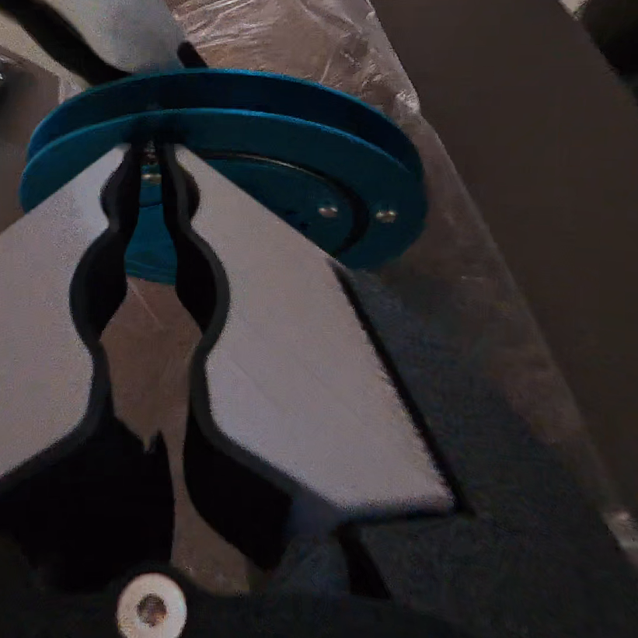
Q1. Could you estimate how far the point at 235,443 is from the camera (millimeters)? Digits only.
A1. 73

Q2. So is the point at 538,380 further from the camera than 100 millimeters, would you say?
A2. Yes

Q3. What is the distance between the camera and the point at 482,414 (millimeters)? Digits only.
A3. 83

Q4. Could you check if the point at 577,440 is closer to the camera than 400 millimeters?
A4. Yes

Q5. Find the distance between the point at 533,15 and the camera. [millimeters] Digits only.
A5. 248

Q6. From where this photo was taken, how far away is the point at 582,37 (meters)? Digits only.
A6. 0.239

